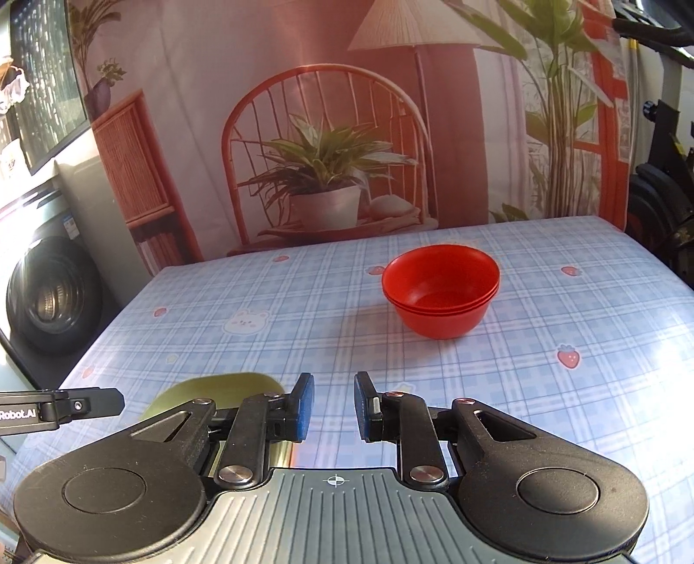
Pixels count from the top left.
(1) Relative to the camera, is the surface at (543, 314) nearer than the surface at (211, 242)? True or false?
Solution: True
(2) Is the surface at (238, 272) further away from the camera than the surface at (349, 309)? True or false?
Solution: True
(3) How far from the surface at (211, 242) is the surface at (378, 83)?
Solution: ~49.7 centimeters
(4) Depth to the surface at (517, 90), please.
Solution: The depth is 43.9 centimeters.
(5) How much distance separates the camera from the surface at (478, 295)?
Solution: I'd estimate 31.1 centimeters.
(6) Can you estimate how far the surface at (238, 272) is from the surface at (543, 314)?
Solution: Roughly 46.9 centimeters in a straight line.
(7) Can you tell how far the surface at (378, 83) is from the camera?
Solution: The camera is 48.0 centimeters from the surface at (378, 83).
